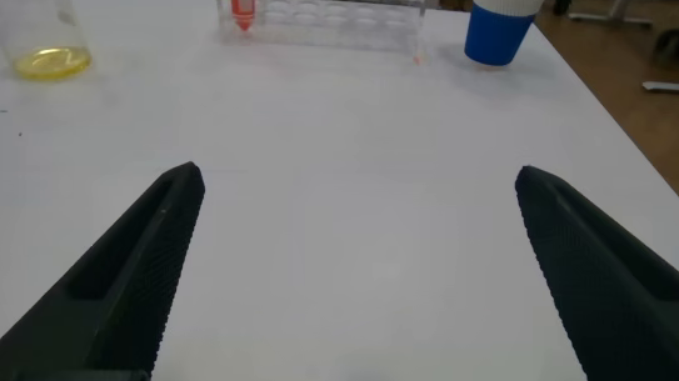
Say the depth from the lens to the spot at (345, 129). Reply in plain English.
Around 38.3 cm.
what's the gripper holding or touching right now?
Nothing, the jaws are open and empty.
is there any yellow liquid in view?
Yes, there's some yellow liquid in the bottom of a clear container at the upper left.
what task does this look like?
It looks like a lab-style handling job, maybe moving tubes in or out of the clear rack, but it isn't certain from this frame.
